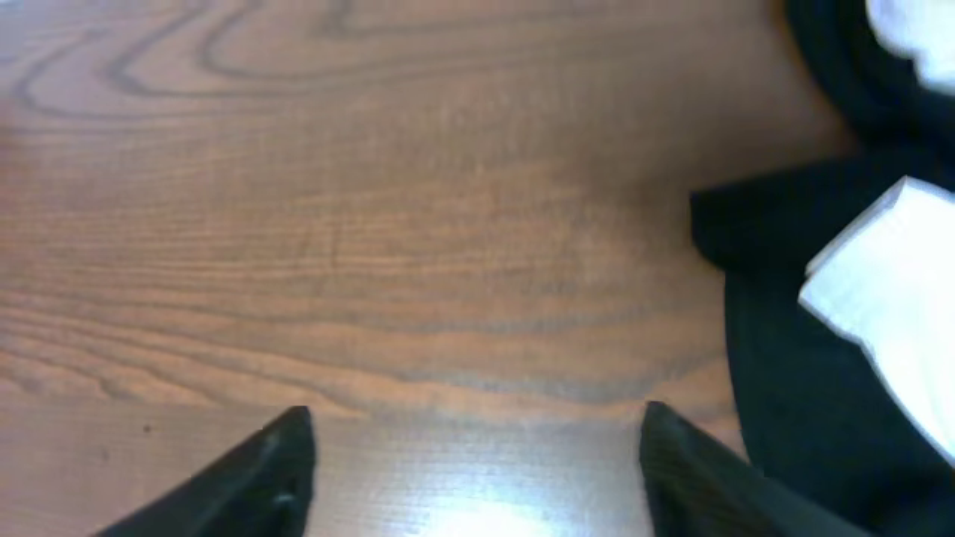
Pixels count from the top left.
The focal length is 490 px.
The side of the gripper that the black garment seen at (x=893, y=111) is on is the right.
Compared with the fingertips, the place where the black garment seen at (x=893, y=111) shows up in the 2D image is higher.
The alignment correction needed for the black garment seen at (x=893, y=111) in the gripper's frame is 0.166 meters to the right and 0.048 meters up.
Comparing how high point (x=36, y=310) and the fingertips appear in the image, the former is higher.
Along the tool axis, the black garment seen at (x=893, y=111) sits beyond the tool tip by 0.128 meters.
